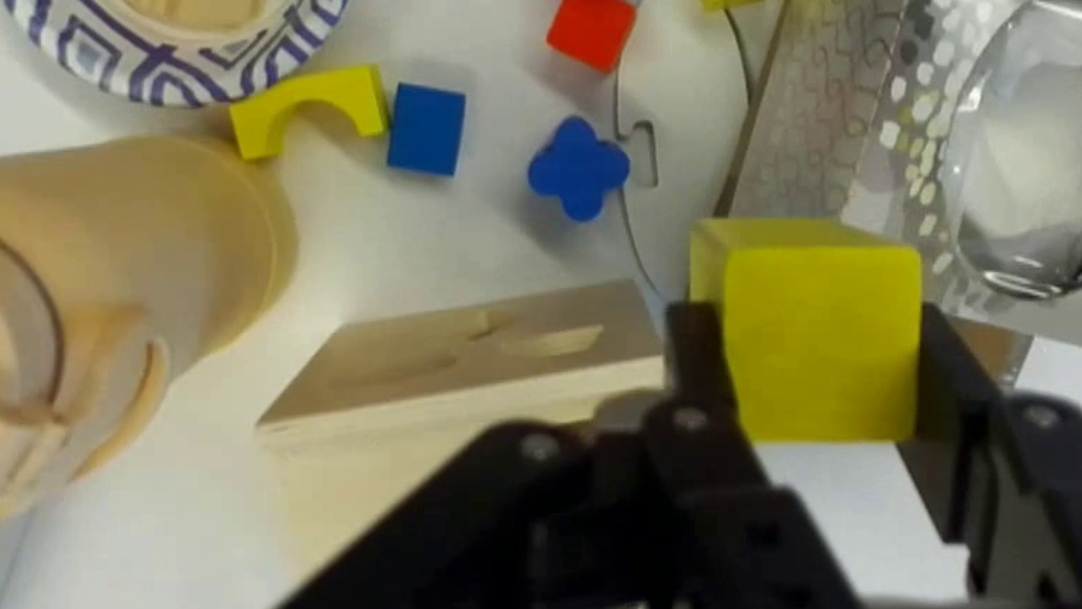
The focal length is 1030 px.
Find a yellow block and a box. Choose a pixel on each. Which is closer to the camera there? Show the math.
Yellow block: pixel (813, 286), depth ≈ 15.2 cm
Box: pixel (964, 19), depth ≈ 29.2 cm
Compare the depths: 15.2 < 29.2
Closer: yellow block
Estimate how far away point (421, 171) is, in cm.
44.9
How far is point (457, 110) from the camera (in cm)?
44.7
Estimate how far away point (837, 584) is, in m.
0.091
